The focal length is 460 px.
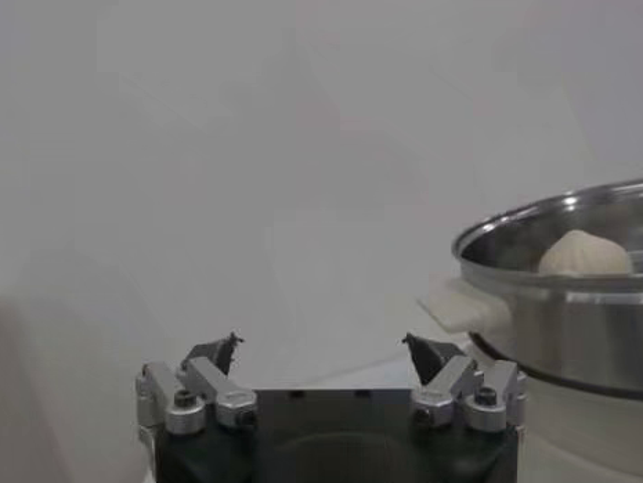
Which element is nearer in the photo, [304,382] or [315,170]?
[315,170]

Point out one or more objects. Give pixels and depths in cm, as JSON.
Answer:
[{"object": "steamer", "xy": [628, 307], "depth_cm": 26.3}]

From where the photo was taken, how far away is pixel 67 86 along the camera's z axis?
0.588 meters

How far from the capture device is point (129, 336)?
660 mm

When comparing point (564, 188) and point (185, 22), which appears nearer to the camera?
point (185, 22)

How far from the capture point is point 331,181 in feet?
2.153

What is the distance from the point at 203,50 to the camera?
60.2 cm

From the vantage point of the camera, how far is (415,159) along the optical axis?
667 millimetres

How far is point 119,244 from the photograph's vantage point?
2.077ft

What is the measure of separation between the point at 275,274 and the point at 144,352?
0.230 metres

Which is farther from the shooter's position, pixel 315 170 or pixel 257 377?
pixel 257 377

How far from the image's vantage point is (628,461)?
296 mm

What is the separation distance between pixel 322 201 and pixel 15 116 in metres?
0.433

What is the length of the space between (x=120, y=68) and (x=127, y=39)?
39mm

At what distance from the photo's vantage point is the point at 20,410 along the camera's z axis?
662 mm

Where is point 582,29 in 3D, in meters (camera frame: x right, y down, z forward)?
(0.374, -0.303, 0.666)

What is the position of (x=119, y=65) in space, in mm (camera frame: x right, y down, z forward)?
(-271, -235, 592)

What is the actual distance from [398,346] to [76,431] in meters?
0.516
